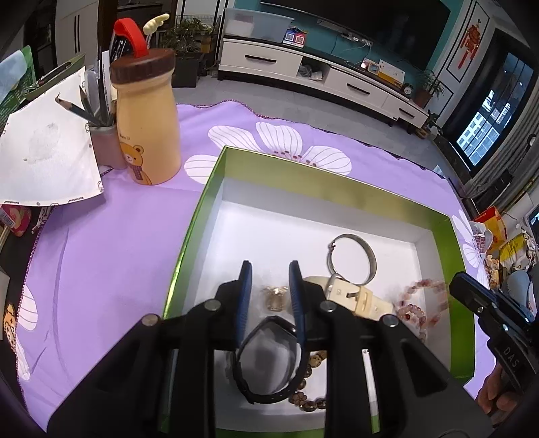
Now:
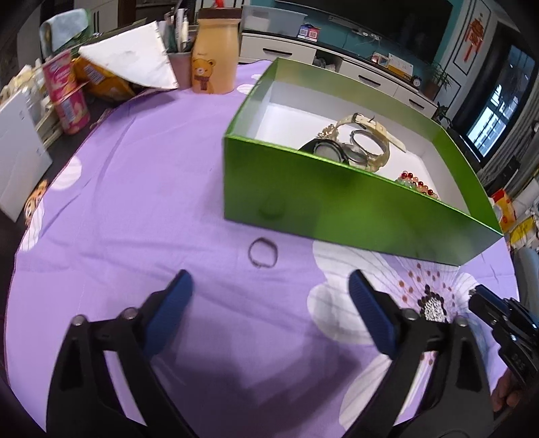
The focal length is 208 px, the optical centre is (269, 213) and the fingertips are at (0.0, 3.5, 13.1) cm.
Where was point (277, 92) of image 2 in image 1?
[229, 190]
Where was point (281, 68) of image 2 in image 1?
[231, 163]
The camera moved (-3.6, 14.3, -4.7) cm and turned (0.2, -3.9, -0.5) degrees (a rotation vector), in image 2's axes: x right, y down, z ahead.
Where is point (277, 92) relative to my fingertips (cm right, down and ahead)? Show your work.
Match in image 1: (229, 190)
Lens distortion: too large to triangulate
Depth: about 25.0 cm
Right of the camera: about 1.0 cm
Down from the camera: about -16.6 cm
From the fingertips = (right, down, depth) - fingertips = (1.0, -16.6, 25.0) - (0.0, 3.5, 13.1) = (1.0, -20.1, 11.9) cm
Would closing now pinch that exact spot? no
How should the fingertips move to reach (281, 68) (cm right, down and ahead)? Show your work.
Match in image 1: (231, 163)
Lens distortion: too large to triangulate
Depth: about 21.9 cm
Right of the camera: about 1.5 cm
Down from the camera: about -18.7 cm
From the fingertips = (right, down, depth) - fingertips = (1.5, -18.7, 21.9) - (0.0, 3.5, 13.1) = (1.5, -22.2, 8.8) cm
Would closing now pinch that exact spot? no
